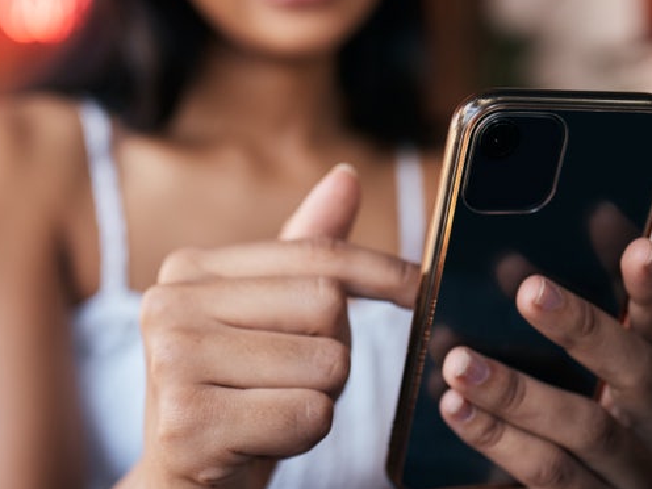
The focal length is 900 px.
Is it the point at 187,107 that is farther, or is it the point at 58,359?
the point at 187,107

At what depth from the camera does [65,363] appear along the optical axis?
68cm

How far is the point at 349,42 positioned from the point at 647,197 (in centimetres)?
56

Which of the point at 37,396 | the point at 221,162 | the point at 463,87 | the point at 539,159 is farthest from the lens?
the point at 463,87

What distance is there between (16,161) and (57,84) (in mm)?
152

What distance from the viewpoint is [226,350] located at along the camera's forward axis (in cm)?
38

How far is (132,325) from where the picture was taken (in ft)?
2.38

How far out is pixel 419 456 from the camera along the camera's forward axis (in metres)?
0.44

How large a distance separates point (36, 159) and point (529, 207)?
17.7 inches

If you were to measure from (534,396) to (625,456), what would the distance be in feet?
0.22

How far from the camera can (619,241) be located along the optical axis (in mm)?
405

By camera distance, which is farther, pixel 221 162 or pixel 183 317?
pixel 221 162

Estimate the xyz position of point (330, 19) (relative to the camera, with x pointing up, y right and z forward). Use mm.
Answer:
(176, 4, 701)

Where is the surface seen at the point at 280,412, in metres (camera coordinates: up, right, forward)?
(-0.07, -0.02, 0.38)

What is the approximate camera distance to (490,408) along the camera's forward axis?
39cm

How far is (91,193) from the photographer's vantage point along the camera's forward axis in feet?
2.43

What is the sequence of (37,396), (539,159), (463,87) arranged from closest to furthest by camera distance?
1. (539,159)
2. (37,396)
3. (463,87)

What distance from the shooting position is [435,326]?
1.31 feet

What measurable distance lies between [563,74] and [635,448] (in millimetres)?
3039

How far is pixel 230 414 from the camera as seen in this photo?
377mm

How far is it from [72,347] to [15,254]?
0.10 m

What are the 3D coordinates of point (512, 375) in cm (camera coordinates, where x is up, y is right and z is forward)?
(-6, 8, 39)

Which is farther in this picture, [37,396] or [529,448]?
[37,396]
